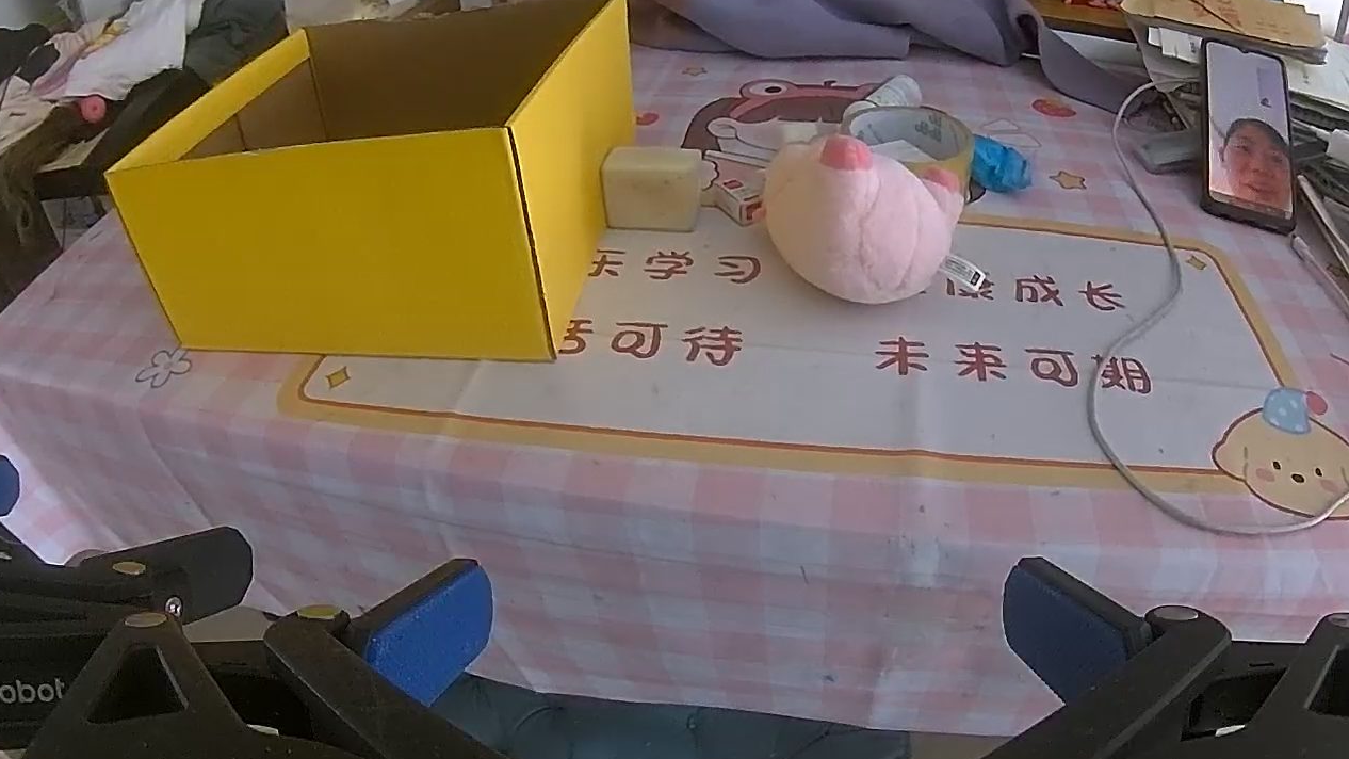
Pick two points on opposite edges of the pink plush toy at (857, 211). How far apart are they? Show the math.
Physical span ≈ 6.7 cm
Opposite edges: (829, 292), (877, 155)
Span in the image = √((877 − 829)² + (292 − 155)²) = 145 px
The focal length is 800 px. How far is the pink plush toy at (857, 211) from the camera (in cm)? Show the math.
Distance = focal length × physical span / span in the image = 800 × 6.7 / 145 = 37.0 cm
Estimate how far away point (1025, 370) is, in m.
0.354
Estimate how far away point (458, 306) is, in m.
0.341
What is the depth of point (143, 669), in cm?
6.5
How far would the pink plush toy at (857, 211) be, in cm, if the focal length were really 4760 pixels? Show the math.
Distance = focal length × physical span / span in the image = 4760 × 6.7 / 145 = 219.9 cm
